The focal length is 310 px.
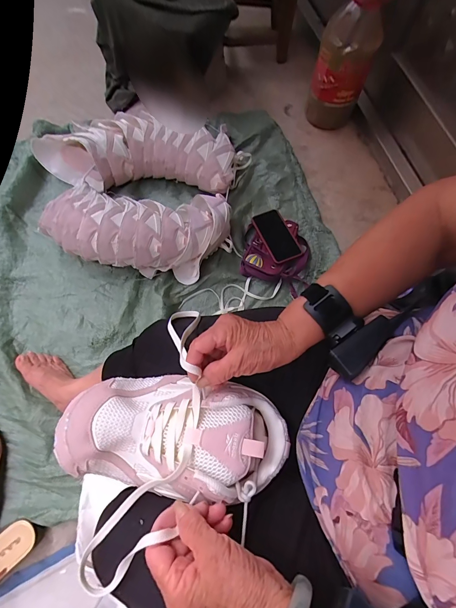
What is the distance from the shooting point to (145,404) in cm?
34.8

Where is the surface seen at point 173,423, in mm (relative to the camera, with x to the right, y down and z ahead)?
(-57, 127, 325)

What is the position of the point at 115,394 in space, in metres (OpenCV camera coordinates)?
(-0.127, 0.103, 0.346)

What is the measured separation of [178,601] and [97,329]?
0.612m

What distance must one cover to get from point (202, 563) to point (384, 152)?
117.4cm

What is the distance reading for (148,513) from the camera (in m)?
0.321

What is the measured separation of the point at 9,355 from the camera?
0.709 m

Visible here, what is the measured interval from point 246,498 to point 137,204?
2.135 feet

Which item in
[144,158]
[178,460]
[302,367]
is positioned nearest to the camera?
[178,460]

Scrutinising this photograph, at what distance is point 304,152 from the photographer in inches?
38.56

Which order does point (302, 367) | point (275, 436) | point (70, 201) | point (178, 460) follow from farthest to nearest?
point (70, 201)
point (302, 367)
point (275, 436)
point (178, 460)

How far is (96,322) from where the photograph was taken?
2.478 ft

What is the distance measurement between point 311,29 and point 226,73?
1.638 feet

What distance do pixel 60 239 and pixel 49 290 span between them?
0.147 meters

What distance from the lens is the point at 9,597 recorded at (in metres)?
0.584

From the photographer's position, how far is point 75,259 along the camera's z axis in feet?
2.689

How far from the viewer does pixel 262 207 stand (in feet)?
3.022

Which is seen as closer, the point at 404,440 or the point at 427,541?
the point at 427,541

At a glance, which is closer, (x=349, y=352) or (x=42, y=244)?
(x=349, y=352)

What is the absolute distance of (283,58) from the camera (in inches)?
48.84

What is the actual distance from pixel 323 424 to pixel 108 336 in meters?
0.569

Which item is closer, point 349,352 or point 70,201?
point 349,352

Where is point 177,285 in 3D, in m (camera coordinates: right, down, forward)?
(-0.133, -0.050, 0.800)
